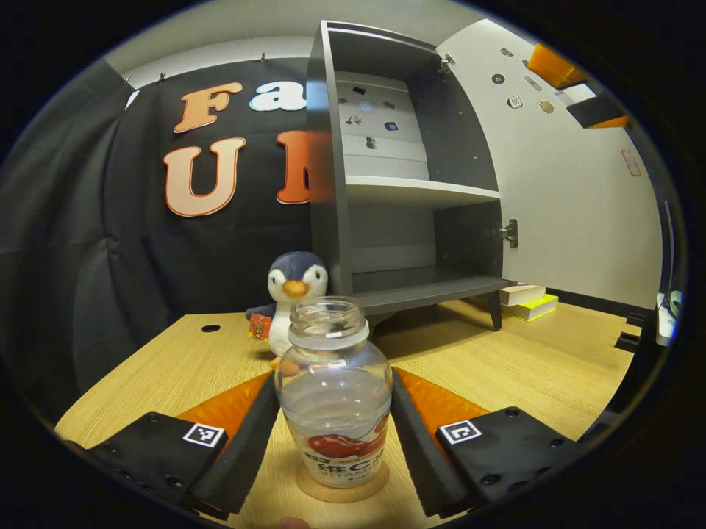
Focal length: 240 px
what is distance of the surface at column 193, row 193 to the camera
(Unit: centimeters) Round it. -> 58cm or so.
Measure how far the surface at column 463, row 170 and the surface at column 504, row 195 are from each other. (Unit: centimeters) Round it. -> It's about 16cm.
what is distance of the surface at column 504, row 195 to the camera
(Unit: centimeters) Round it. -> Its depth is about 39cm.
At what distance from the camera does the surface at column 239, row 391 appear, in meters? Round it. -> About 0.10m.
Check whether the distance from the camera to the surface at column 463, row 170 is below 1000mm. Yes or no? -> yes
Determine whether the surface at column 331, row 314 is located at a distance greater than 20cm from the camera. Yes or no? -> no
